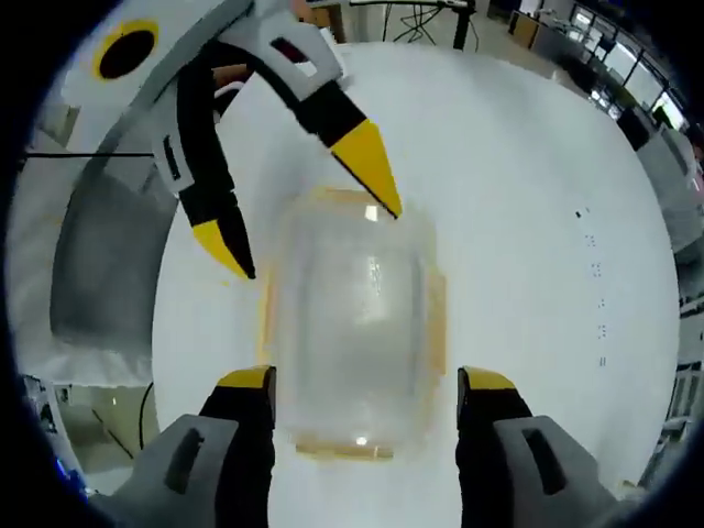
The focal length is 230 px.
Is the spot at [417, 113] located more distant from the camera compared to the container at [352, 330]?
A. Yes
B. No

A

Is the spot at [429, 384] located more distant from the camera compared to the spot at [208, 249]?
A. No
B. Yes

B

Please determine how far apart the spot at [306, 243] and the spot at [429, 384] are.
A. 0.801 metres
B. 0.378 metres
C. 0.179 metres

C

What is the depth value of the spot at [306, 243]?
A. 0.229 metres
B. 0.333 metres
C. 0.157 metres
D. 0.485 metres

A

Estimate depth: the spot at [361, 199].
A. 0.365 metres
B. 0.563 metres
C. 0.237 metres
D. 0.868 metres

C

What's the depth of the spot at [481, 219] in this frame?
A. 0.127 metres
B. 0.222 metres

B

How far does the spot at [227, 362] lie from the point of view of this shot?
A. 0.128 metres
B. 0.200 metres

B

